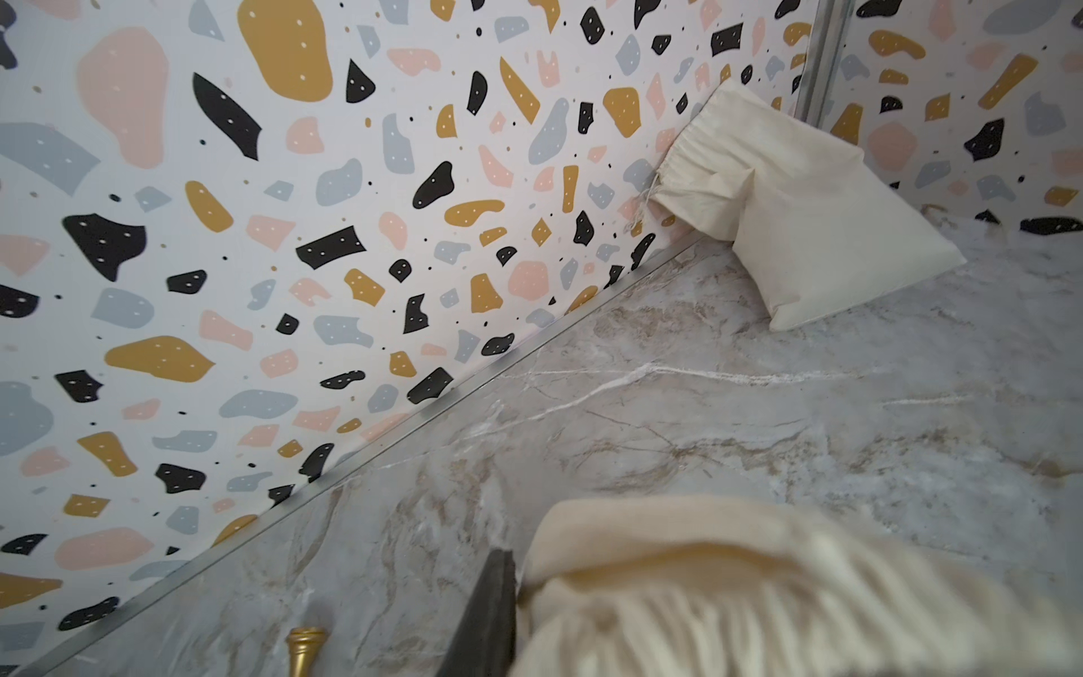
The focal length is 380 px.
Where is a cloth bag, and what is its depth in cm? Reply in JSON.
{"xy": [761, 179], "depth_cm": 42.8}
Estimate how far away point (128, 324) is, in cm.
27.9
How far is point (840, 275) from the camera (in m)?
0.374
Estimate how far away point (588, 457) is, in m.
0.366
